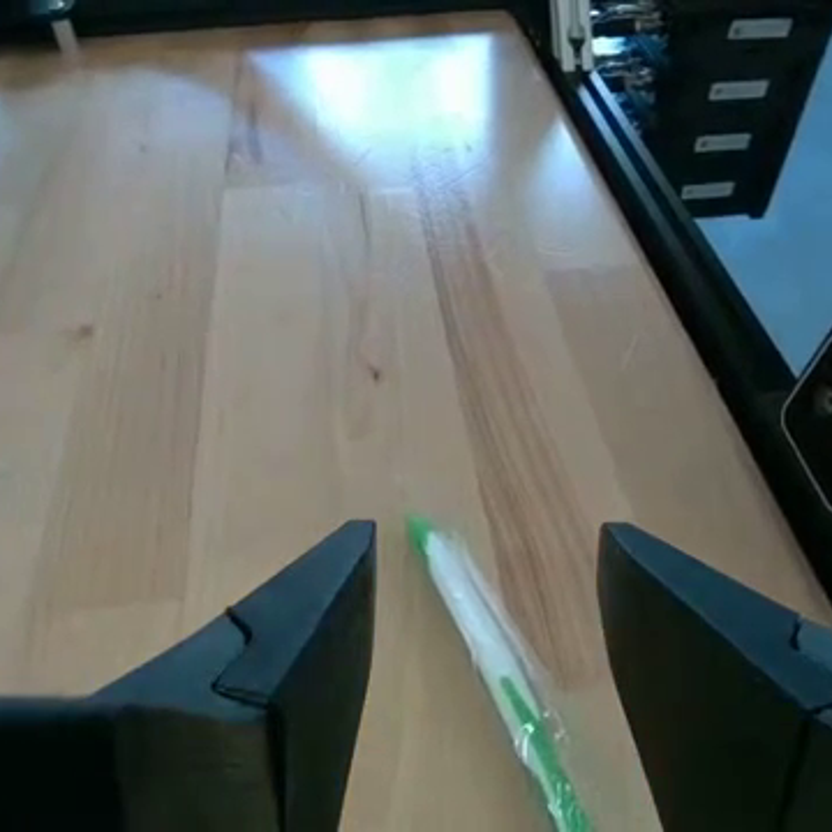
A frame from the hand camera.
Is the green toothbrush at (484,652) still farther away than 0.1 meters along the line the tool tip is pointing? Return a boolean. false
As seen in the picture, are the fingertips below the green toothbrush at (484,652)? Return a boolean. false
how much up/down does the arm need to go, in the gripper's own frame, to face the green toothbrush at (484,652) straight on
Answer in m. 0.070 meters down
